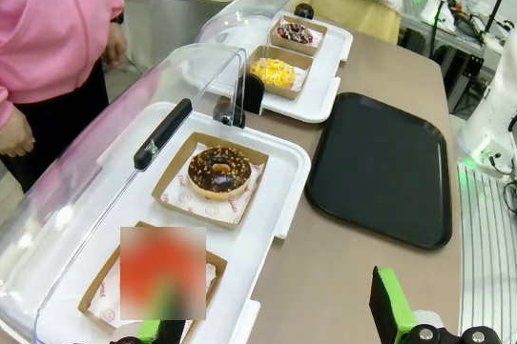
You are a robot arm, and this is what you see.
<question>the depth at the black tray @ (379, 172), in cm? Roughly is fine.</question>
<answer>59 cm.</answer>
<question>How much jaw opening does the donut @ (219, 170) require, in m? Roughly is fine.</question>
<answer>0.09 m.</answer>
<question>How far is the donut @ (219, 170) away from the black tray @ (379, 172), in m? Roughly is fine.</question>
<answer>0.29 m.</answer>
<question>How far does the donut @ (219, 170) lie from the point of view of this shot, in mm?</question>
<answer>513 mm.</answer>
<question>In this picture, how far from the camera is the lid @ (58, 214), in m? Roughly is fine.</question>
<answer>0.26 m.</answer>
